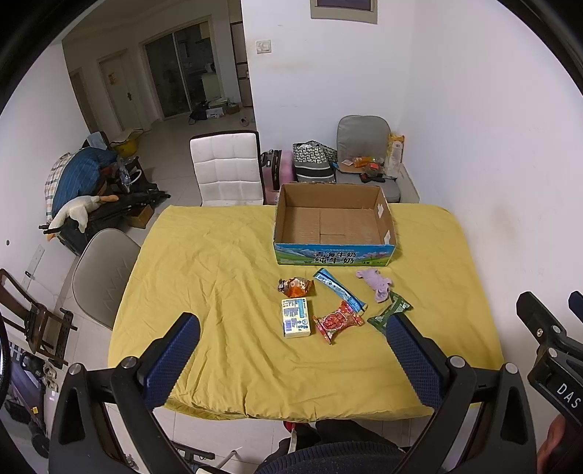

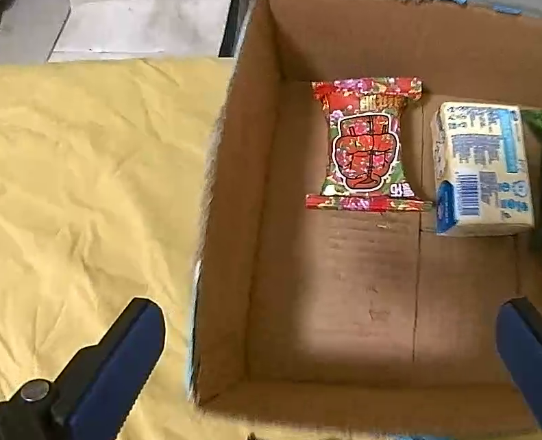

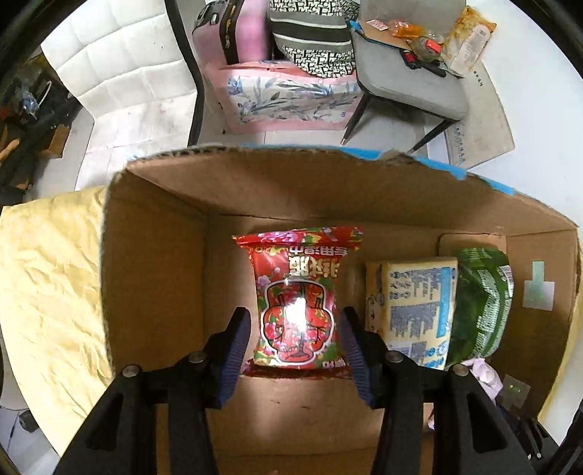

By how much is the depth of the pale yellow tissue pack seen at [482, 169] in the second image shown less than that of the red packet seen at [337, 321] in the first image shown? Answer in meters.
0.334
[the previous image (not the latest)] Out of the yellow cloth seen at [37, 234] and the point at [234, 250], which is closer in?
point at [234, 250]
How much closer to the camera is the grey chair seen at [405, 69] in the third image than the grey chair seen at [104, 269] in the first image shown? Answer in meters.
0.207
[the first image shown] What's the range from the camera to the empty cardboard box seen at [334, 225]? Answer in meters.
0.848
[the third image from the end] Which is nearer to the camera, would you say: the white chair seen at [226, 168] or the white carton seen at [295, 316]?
white carton
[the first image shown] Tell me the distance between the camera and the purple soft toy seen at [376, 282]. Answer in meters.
0.659
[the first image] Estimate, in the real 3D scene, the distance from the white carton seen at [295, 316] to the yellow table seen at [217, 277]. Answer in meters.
0.304
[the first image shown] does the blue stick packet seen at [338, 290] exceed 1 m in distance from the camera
no
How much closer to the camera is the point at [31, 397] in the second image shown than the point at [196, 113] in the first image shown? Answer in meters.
4.093
